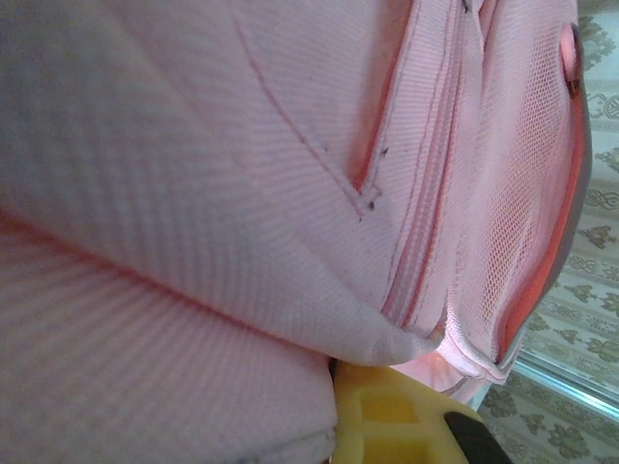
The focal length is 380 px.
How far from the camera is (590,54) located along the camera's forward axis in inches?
17.31

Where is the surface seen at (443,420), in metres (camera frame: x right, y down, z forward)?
(0.021, 0.031, 0.061)

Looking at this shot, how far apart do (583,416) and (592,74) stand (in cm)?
70.9

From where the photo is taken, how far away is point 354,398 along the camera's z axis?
6.8 centimetres

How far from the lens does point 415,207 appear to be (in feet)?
0.334

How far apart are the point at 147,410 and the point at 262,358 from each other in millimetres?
19

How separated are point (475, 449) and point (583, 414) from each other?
0.985 m

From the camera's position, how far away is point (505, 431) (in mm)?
807

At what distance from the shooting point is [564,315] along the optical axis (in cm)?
73.1

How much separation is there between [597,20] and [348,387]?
21.03 inches

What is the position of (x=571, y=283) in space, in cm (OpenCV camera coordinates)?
(46.4, 9.2, 67.0)

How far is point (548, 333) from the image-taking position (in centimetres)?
79.3

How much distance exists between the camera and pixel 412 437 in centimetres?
5.9

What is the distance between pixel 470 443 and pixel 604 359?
90.5 centimetres

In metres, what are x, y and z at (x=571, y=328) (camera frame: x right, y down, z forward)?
(0.513, 0.190, 0.741)

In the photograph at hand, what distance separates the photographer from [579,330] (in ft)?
2.392

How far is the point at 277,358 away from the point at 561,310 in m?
0.841

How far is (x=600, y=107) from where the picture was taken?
0.468m
